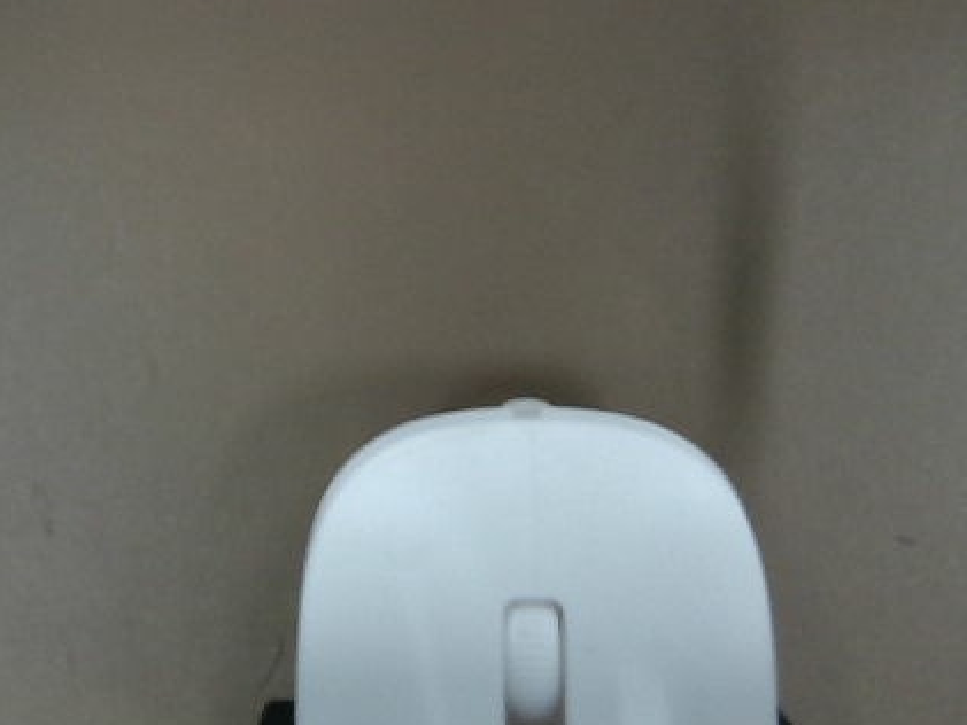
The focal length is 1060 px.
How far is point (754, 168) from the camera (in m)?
0.134
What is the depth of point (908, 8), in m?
0.129
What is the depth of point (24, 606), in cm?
15.3
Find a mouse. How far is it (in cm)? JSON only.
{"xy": [538, 659], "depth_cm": 12.6}
